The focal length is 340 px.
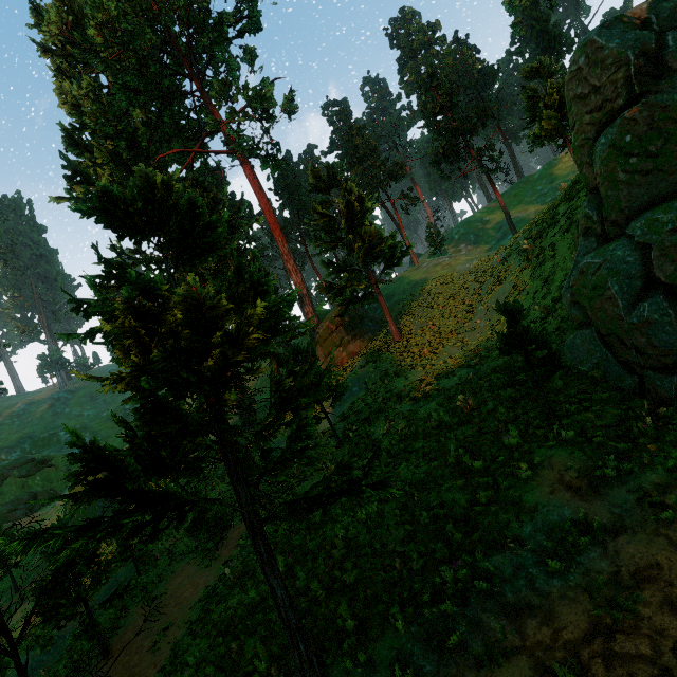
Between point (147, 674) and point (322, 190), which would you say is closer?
point (147, 674)

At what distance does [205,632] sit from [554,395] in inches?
566

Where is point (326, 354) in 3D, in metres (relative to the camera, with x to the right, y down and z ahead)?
(-1.28, 1.73, 35.75)

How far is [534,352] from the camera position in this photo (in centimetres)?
973

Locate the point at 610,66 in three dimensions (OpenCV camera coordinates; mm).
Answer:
(8342, -8342, 10367)

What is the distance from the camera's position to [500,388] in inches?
413

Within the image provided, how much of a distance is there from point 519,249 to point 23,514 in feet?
199

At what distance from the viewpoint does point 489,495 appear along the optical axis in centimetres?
860

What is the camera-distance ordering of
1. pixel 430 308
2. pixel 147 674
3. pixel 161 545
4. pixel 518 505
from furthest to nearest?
pixel 430 308 → pixel 161 545 → pixel 147 674 → pixel 518 505

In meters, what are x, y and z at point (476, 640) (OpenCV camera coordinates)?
(2.46, 5.38, 6.04)

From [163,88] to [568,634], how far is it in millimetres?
49725

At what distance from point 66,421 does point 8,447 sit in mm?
8661

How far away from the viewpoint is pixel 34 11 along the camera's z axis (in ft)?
129

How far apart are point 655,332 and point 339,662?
10.7 meters

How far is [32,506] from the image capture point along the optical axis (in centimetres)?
4322

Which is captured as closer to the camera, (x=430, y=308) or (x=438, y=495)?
(x=438, y=495)

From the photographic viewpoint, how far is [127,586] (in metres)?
15.0

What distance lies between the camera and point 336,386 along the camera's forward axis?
62.2 ft

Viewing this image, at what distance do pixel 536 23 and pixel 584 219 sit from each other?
2939 inches

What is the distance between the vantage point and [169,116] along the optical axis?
38.8 meters

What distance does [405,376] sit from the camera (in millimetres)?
20688

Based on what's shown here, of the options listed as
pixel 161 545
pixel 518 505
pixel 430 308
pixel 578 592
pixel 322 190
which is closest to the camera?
pixel 578 592

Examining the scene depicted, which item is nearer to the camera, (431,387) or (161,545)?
(431,387)
